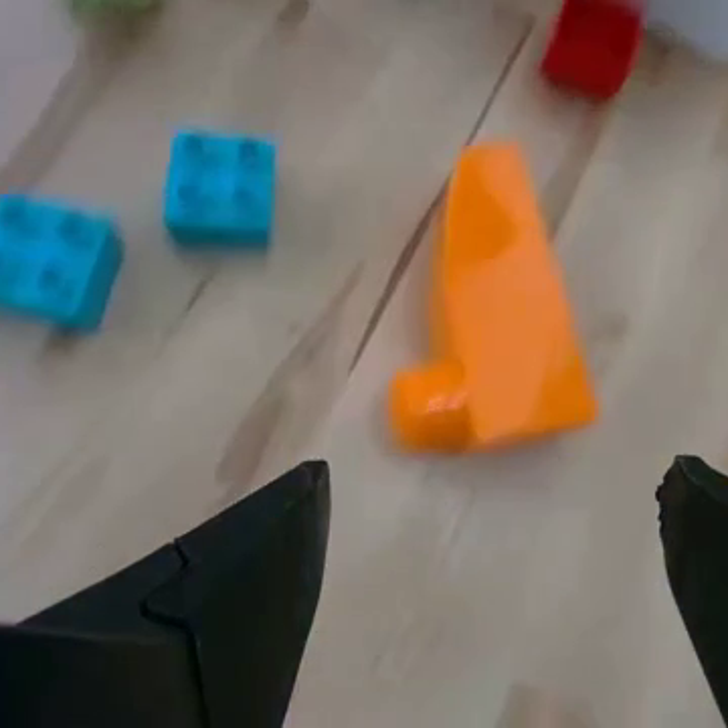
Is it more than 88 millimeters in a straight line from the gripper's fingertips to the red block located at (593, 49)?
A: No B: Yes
B: Yes

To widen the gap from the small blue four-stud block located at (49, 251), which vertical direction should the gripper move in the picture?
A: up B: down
B: down

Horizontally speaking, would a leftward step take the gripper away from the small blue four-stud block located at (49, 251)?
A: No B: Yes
A: No

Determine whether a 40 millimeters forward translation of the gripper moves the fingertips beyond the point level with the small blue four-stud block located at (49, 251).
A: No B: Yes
A: No

